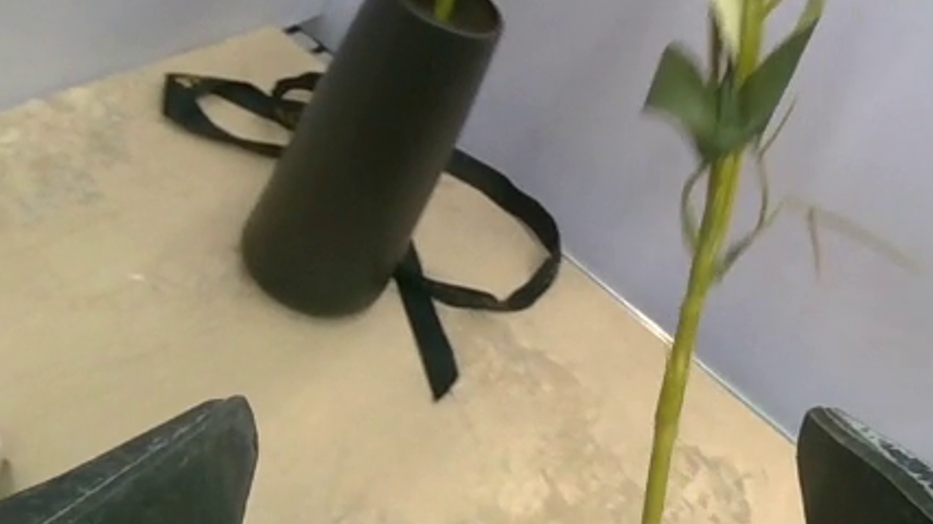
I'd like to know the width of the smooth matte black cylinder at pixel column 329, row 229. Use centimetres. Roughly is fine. 8 centimetres
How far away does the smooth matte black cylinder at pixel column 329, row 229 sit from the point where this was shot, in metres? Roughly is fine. 0.55 metres
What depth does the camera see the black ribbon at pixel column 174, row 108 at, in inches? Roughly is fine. 26 inches
